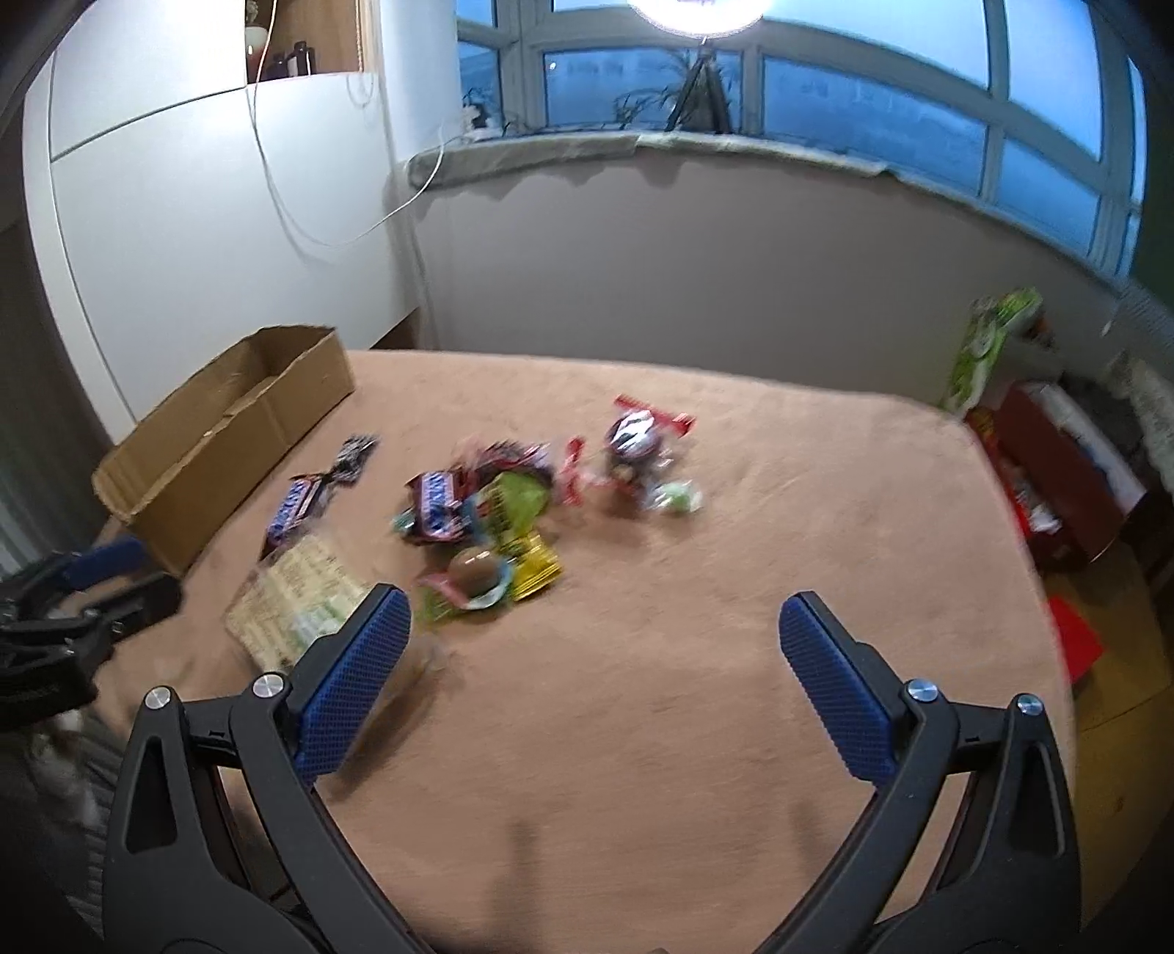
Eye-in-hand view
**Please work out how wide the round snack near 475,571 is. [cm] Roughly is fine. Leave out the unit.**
3

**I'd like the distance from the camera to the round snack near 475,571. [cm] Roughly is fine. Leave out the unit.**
22

